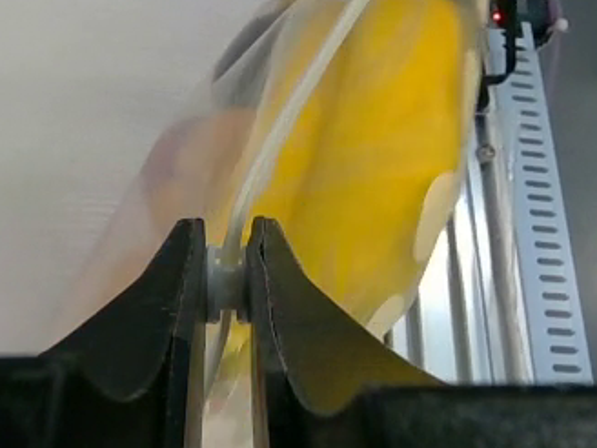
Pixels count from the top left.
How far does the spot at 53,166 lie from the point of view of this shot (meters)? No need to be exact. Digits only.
0.41

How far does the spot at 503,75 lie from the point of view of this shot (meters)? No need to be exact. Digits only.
0.48

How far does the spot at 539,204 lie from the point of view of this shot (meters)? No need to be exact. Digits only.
0.50

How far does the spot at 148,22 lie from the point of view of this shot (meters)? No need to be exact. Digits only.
0.46

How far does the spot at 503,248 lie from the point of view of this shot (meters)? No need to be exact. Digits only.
0.48

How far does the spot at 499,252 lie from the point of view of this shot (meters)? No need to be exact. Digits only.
0.48

